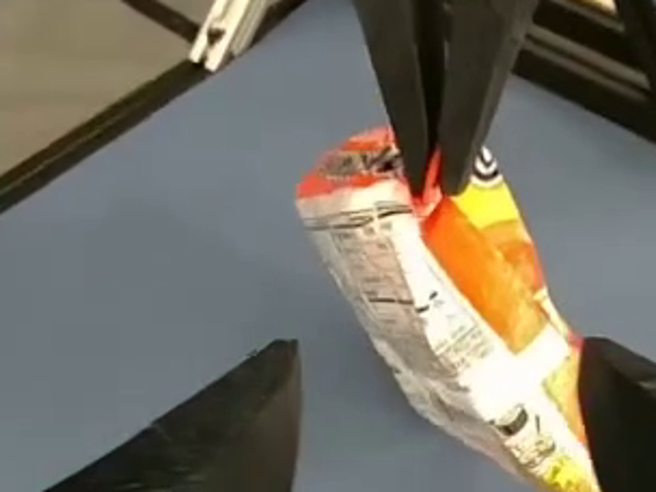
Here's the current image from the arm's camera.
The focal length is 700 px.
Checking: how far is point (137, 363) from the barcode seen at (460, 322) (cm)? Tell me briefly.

About 15.8 centimetres, straight-line.

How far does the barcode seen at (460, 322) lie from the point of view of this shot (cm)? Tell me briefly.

Looks like 15.6 centimetres.

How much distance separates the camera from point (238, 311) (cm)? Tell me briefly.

That's 29.0 centimetres.

